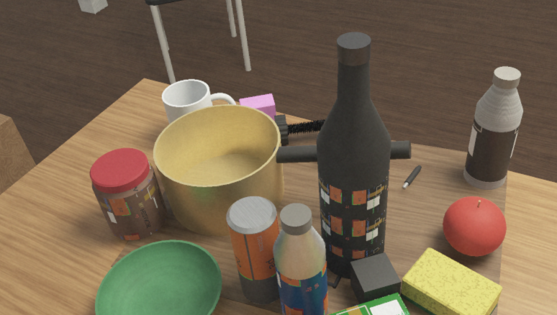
Which lies at a shorter distance from the camera: the pot located at 227,158 or the sponge located at 450,290? Use a full sentence. For the pot located at 227,158 versus the sponge located at 450,290, closer to the camera is the sponge.
So how far away from us is the bottle located at 352,163 in this picture? Round it. Use a full sentence. The depth of the bottle located at 352,163 is 52 cm.
Which one's nearer, the spot at pixel 425,72 or the plug located at 411,177? Use a full sentence. Of the spot at pixel 425,72 and the plug located at 411,177, the one in front from the camera's view is the plug located at 411,177.
Determine whether the spot at pixel 465,142 or the spot at pixel 460,191 is closer to the camera. Use a full sentence. Of the two, the spot at pixel 465,142 and the spot at pixel 460,191, the one nearest the camera is the spot at pixel 460,191.
